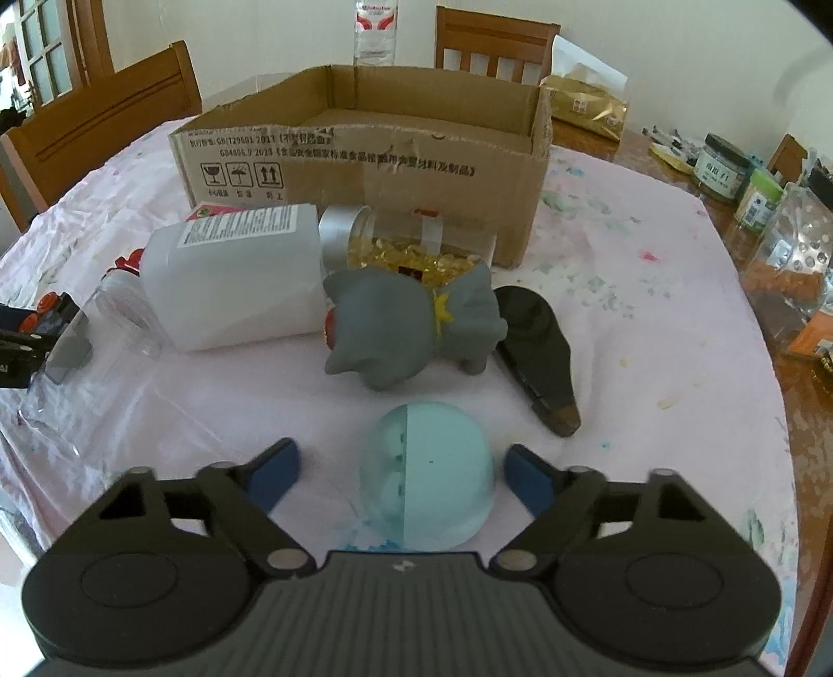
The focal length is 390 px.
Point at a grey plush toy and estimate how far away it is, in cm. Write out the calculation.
Position in the image: (389, 325)
Endpoints: (325, 329), (506, 325)
Apparent span = √((506 − 325)² + (329 − 325)²) = 181 px
True span ≈ 7.4 cm
Depth = focal length × true span ÷ apparent span = 390 × 7.4 ÷ 181 = 15.9 cm
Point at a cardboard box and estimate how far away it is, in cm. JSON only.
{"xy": [458, 144], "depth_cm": 17.2}
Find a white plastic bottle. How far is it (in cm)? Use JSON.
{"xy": [377, 40], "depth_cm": 41.4}
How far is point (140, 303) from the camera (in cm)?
15.8
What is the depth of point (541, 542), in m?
0.061
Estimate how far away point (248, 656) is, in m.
0.034
